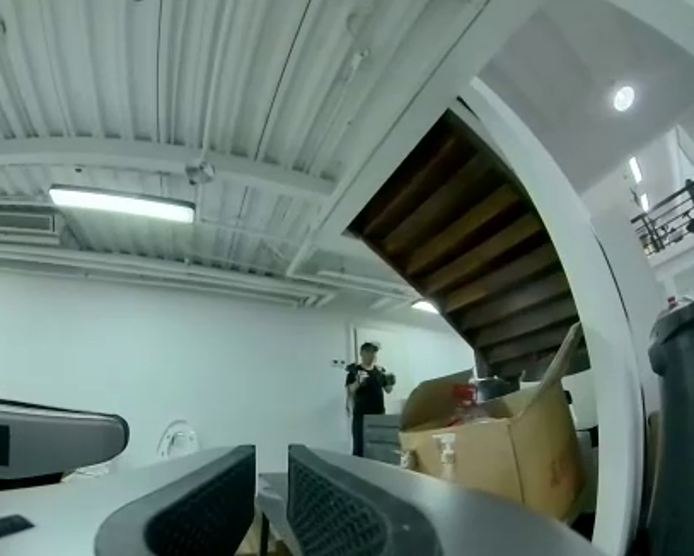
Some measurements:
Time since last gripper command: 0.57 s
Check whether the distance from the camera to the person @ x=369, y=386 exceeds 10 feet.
no

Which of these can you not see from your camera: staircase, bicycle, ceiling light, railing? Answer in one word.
Bicycle

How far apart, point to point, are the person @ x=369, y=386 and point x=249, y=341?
4.7 feet

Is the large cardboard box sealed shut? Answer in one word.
No

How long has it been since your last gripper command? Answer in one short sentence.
It has been 0.57 s since my last gripper command.

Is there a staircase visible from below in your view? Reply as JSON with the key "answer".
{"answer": "yes"}

